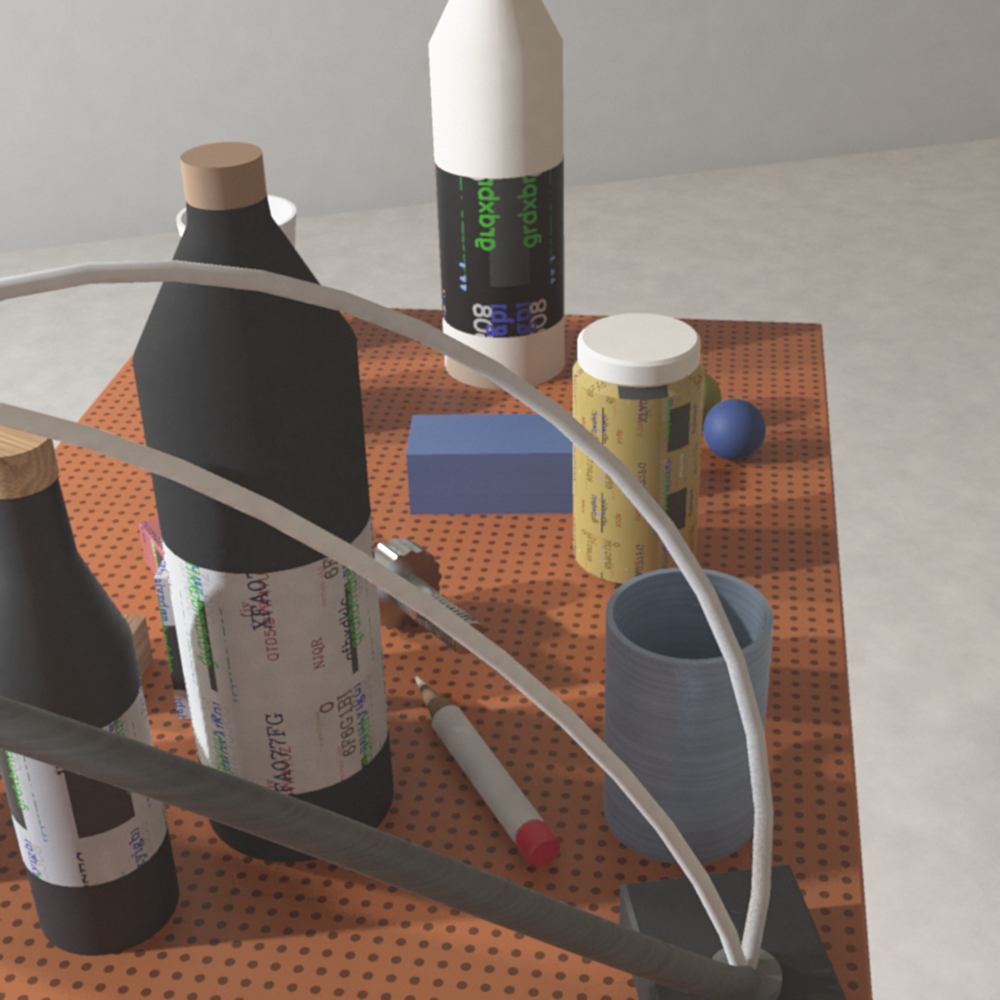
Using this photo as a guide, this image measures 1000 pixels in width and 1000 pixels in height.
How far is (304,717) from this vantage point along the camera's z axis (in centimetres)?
64.2

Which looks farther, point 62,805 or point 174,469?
point 62,805

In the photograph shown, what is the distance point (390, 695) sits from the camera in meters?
0.78

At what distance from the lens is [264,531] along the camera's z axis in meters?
0.59

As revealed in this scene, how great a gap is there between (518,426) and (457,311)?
6.13 inches

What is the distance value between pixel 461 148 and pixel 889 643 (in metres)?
1.21

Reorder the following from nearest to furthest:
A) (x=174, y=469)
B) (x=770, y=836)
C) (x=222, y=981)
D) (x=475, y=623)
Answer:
(x=174, y=469)
(x=770, y=836)
(x=222, y=981)
(x=475, y=623)

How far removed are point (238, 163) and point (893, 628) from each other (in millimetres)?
1625

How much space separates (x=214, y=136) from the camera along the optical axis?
3.29 m

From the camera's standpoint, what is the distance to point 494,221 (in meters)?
1.02

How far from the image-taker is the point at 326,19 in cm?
322.8

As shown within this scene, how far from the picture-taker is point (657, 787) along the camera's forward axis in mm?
655

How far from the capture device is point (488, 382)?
1.08 metres

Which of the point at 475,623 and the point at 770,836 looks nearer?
the point at 770,836

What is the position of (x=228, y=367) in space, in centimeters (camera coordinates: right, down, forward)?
(-10.0, -4.9, 56.2)

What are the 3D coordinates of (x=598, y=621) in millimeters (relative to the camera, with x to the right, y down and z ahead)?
(54, 67, 834)

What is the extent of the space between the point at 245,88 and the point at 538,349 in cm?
238.7
